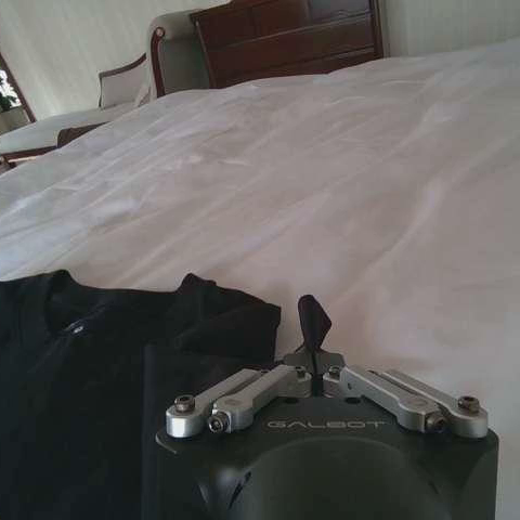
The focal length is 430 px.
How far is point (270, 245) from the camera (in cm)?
40.8
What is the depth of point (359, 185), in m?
0.473
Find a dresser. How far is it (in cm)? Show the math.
Location: (250, 38)
Opposite edges: (201, 47), (379, 22)
Size in pixels = sqrt((379 - 201)**2 + (47 - 22)**2) = 180 px
Real size ~ 114.0 cm
Distance = focal length * real size / size in pixels = 430 * 114.0 / 180 = 272.3 cm
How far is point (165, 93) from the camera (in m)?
2.717
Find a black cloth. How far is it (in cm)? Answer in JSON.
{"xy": [68, 371], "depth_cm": 30.9}
